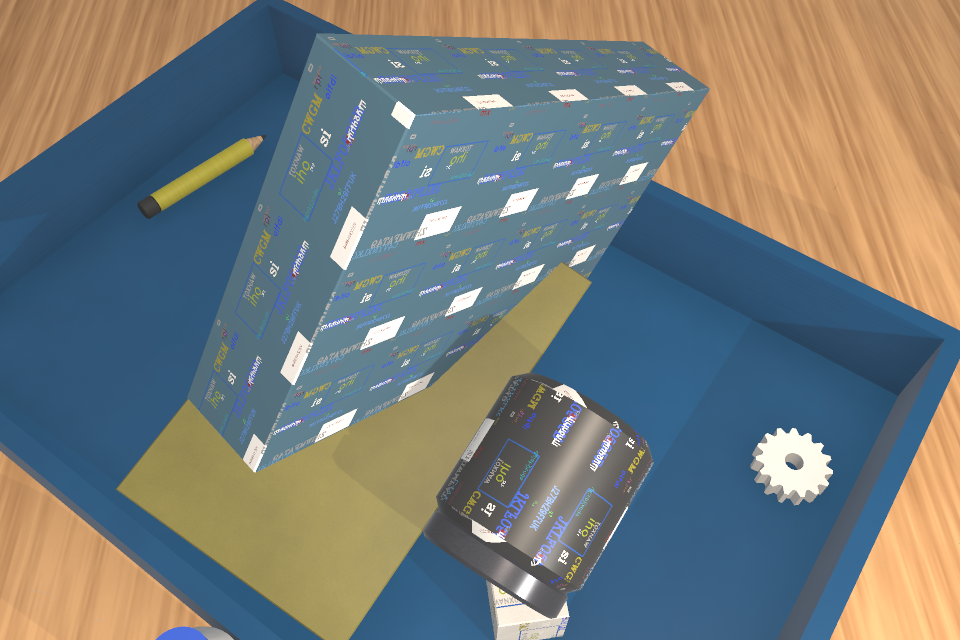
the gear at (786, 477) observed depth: 22 inches.
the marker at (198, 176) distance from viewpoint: 27 inches.
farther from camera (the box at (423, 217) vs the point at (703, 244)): The point at (703, 244).
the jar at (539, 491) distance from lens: 16 inches.
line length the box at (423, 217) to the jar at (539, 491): 6 inches.
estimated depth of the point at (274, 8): 29 inches.
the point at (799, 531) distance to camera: 21 inches.
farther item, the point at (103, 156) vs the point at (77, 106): The point at (77, 106).
